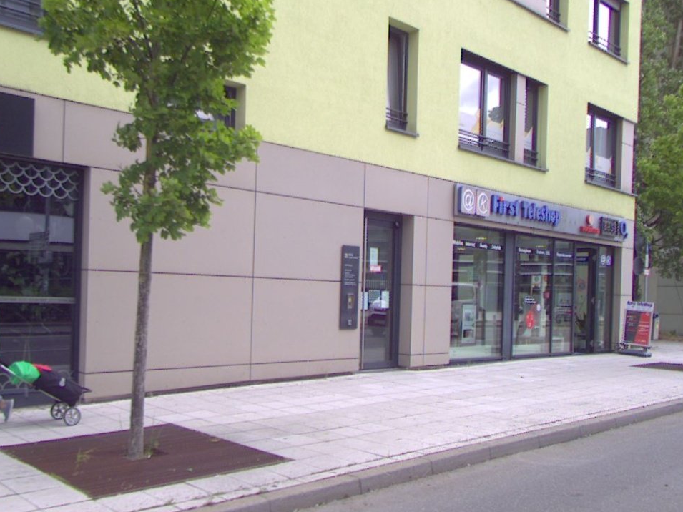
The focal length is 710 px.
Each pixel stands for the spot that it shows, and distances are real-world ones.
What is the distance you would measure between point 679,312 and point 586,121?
1915cm

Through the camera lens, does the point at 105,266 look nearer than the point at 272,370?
Yes

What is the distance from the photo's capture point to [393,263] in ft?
44.6

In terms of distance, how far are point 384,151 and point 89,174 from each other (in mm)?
5750

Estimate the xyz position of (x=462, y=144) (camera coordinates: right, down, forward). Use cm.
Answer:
(232, -210, 1452)

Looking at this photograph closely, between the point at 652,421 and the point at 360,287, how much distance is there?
4.64 metres

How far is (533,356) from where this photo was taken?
16786 millimetres

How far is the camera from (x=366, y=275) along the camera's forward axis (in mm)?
12543

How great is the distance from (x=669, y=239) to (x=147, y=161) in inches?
1072

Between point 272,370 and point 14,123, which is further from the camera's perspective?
point 272,370

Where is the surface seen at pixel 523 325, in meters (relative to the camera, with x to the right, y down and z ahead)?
(4.27, 1.63, 17.66)

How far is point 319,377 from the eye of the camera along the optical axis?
11.4 m

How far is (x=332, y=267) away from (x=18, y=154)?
5.42 metres

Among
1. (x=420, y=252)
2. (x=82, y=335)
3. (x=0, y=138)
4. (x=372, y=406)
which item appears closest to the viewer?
(x=0, y=138)

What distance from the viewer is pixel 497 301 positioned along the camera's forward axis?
16.3 m

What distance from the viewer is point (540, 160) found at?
17.2m

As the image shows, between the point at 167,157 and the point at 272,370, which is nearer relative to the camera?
the point at 167,157

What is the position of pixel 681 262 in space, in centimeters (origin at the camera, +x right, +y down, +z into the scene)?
(1315, 30, 2993)

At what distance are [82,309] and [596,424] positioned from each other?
6.47 metres

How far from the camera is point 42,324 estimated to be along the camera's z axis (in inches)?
368

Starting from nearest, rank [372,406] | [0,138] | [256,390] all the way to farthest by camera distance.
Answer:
[0,138] → [372,406] → [256,390]

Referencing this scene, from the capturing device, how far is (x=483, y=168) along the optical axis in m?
15.0

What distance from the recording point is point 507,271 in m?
16.1
